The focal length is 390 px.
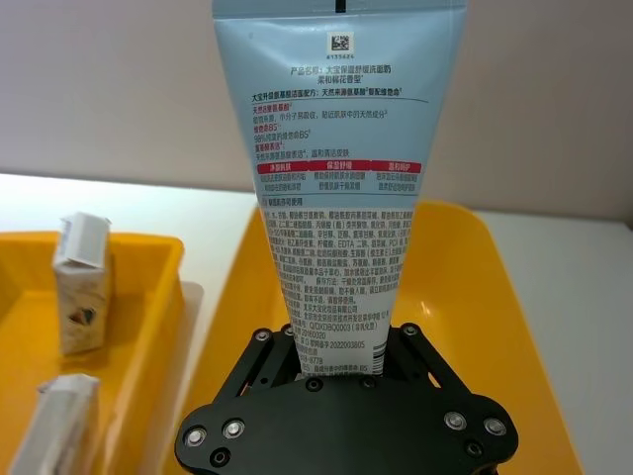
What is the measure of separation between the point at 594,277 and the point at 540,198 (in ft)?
0.40

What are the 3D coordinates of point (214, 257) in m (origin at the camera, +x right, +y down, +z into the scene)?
(-0.122, 0.024, 0.455)

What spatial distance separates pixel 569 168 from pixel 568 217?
89 mm

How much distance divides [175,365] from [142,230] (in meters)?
0.20

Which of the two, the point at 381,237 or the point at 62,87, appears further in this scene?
the point at 62,87

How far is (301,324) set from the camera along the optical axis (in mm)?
115

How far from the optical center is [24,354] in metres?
0.34

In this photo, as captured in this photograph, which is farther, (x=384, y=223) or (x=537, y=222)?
(x=537, y=222)

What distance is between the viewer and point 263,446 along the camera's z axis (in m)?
0.10

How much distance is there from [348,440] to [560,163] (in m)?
0.49

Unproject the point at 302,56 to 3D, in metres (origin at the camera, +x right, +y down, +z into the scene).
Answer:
(-0.004, -0.040, 0.085)

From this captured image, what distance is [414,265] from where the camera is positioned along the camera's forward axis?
0.40 metres

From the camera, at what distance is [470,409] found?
10.6cm

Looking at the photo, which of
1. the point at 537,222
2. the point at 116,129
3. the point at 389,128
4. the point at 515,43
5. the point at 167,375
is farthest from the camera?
the point at 537,222

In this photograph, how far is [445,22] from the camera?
0.09m

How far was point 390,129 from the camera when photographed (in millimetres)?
89

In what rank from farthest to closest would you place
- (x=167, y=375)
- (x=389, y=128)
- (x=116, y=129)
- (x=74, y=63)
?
(x=116, y=129), (x=74, y=63), (x=167, y=375), (x=389, y=128)

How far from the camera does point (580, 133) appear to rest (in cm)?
44.0

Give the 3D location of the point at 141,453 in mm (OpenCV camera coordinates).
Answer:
(-134, 164, 292)

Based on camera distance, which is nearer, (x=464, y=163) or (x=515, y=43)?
(x=515, y=43)

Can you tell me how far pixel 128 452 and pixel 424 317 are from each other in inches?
11.43

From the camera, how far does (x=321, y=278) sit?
0.10 metres

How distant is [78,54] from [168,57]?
10.5 centimetres
